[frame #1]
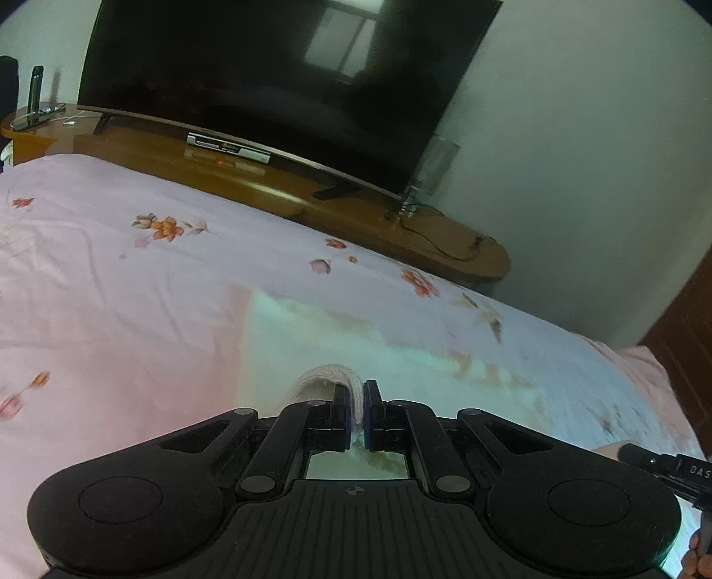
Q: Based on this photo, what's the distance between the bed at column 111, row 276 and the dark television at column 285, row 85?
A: about 732 millimeters
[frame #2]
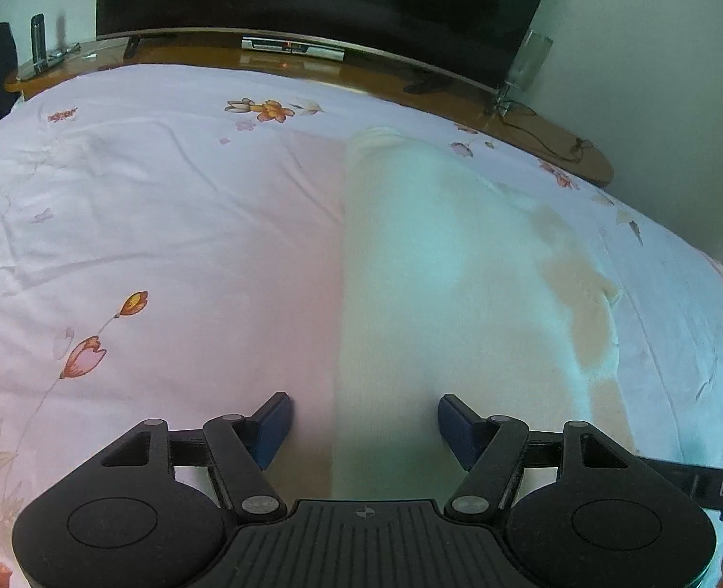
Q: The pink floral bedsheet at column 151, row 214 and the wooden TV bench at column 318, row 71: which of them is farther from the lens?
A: the wooden TV bench
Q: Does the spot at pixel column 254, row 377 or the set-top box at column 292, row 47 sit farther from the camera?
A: the set-top box at column 292, row 47
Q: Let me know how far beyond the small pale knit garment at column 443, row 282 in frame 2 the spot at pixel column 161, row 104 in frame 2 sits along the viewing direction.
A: about 131 millimeters
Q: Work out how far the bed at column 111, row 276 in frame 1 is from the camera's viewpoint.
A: about 284 millimeters
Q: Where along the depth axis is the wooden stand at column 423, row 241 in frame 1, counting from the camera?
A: about 923 millimeters
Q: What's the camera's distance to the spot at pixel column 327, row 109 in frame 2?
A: about 366 millimeters
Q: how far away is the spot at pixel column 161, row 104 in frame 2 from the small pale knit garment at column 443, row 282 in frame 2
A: about 351 millimeters
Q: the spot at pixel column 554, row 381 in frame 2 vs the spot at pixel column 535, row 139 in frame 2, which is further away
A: the spot at pixel column 535, row 139 in frame 2
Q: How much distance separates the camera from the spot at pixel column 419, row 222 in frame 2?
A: about 200 millimeters
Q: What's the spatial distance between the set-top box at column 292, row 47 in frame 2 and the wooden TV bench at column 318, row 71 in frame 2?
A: about 115 millimeters
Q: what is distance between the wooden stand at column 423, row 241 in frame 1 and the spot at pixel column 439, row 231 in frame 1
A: about 153 millimeters
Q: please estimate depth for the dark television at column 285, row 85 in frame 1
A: about 741 millimeters
